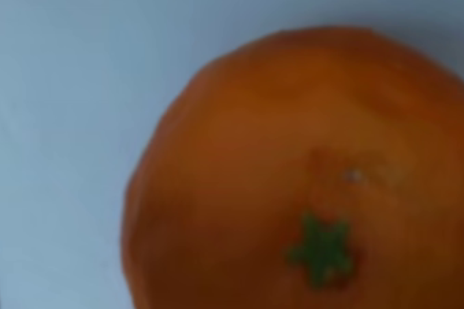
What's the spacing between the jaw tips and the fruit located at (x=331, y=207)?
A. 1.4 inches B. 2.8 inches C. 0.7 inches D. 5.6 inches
C
